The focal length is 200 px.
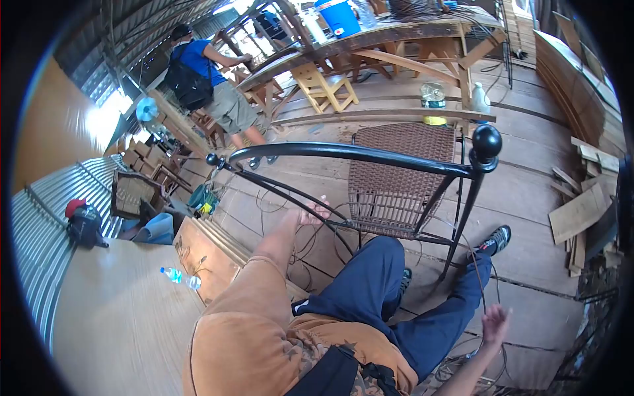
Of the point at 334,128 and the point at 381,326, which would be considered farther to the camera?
the point at 334,128

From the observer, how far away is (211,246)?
1094 mm

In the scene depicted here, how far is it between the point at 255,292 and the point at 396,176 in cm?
50.7

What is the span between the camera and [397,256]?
20.07 inches

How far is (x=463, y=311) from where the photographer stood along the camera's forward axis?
0.401 meters

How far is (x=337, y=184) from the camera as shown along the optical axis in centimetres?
134.3

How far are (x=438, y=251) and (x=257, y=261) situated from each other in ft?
2.741

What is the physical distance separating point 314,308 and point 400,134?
0.621 meters

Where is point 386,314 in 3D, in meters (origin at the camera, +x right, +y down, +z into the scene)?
(0.253, 0.438, 0.694)

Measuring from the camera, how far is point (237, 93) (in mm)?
1336

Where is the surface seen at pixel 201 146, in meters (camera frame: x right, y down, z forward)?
(-1.772, -0.840, 2.486)

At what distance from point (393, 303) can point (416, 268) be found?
0.731ft

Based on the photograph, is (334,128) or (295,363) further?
(334,128)

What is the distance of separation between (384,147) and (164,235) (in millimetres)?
1777

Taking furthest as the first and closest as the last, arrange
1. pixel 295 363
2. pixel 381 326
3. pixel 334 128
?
pixel 334 128 > pixel 381 326 > pixel 295 363

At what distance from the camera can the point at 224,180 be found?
7.448ft

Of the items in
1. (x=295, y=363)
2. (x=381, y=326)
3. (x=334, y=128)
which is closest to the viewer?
(x=295, y=363)

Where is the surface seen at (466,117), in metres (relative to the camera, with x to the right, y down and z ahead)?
(0.799, -0.482, 0.846)

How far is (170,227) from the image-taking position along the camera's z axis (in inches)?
54.49

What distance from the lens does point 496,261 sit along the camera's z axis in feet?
1.939

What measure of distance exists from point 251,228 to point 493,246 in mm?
1550

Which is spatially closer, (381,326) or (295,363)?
(295,363)

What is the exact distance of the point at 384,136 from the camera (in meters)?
0.676
